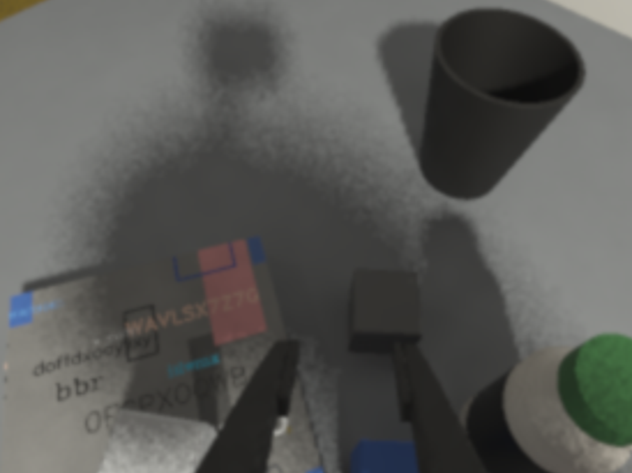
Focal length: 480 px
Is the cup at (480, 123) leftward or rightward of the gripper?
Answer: Right.
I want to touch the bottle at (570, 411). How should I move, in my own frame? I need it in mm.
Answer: 68 mm right, then 19 mm down, then 2 mm back.
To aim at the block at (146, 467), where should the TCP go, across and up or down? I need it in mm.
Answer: 71 mm left, then 56 mm down.
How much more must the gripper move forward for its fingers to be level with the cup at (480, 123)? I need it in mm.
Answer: ~113 mm.
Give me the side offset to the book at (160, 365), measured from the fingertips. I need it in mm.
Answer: 87 mm left.
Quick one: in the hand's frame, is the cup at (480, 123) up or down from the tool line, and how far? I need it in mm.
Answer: 54 mm up.
